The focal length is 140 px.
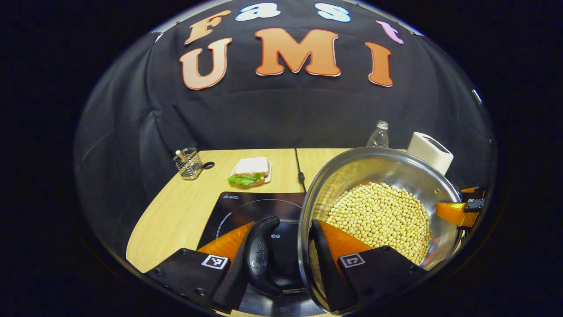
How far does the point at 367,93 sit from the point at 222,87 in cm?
61.5

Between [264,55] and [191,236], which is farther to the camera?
[264,55]

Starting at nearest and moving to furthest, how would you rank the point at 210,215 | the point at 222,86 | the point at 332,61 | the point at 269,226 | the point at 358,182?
1. the point at 269,226
2. the point at 358,182
3. the point at 210,215
4. the point at 332,61
5. the point at 222,86

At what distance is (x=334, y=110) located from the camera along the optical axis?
1.695 ft

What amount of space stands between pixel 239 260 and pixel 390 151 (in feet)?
0.872

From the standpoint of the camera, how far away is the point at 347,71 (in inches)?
15.59

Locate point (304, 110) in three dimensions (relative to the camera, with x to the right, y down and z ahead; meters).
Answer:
(0.095, -0.233, 0.541)

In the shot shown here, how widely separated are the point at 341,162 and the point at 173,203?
46.1 cm

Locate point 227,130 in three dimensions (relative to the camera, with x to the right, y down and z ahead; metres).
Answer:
(-0.263, -0.163, 0.628)

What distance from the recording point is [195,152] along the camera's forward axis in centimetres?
43.9

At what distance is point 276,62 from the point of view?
0.408m

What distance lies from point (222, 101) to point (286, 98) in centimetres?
28.3

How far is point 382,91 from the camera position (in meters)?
0.408

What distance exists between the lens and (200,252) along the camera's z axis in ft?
0.215

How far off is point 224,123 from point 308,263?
2.194 feet

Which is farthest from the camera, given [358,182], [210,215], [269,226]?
[210,215]

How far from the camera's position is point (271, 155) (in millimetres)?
581

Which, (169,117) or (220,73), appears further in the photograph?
(169,117)

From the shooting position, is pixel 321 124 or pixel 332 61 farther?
pixel 321 124

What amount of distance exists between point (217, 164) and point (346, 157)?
48.0 centimetres

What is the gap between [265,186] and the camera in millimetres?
413

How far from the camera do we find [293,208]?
28.6 centimetres

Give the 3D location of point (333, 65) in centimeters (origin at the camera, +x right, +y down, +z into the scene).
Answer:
(20.0, -41.1, 39.0)
